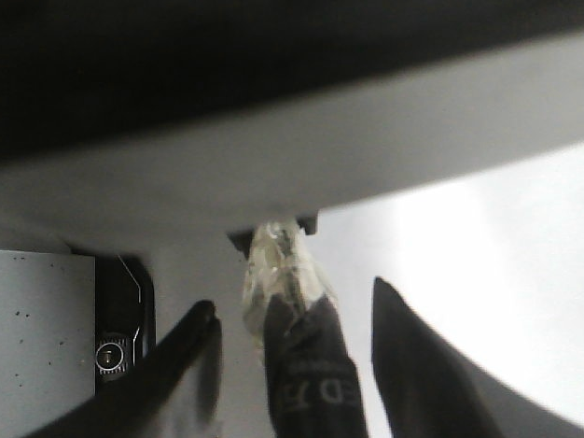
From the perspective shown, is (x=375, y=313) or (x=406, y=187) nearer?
(x=375, y=313)

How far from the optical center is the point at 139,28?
0.097 meters

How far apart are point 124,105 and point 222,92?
22 mm

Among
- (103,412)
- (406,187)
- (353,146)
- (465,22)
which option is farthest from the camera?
(406,187)

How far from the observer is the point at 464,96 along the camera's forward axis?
107mm

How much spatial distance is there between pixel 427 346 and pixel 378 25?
6.4 cm

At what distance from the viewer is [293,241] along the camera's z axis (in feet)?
0.465

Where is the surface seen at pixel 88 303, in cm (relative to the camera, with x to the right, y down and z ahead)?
(-36.8, 15.1, 83.9)

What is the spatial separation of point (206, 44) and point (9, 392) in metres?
0.669

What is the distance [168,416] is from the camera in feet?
0.222

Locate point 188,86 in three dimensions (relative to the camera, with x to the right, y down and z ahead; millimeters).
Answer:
(-22, -29, 100)

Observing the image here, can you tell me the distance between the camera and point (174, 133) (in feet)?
0.345

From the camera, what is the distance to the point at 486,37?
0.093 metres

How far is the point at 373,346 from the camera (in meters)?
0.096

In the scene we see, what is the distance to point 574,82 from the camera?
0.358 feet

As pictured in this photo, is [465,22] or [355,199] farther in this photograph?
[355,199]

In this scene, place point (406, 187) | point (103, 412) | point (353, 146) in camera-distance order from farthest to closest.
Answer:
point (406, 187) > point (353, 146) > point (103, 412)

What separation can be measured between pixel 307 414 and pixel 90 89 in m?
0.083

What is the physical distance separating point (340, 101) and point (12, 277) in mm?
671

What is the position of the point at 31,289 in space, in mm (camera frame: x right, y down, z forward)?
(-377, 101, 673)

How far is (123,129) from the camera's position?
103 millimetres

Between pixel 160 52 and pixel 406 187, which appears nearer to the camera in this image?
pixel 160 52

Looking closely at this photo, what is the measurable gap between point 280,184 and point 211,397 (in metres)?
0.063
